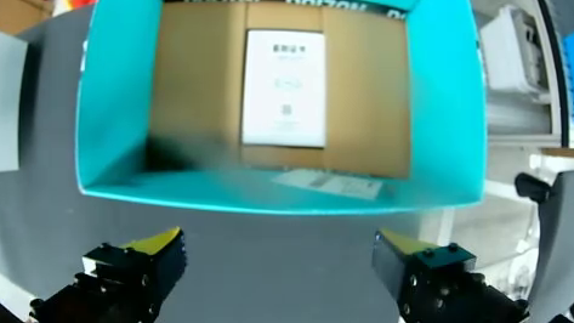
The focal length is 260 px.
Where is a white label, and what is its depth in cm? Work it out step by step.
Position in the image: (285, 60)
Edge pixels: (245, 86), (326, 90)
Size in pixels = sqrt((326 - 245)**2 + (90 - 86)**2) = 81 px
Actual size ~ 11.2 cm
Distance from the camera = focal length * actual size / size in pixels = 260 * 11.2 / 81 = 36.0 cm
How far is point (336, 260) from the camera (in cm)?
35.4
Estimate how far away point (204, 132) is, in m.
0.35
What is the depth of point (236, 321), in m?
0.35
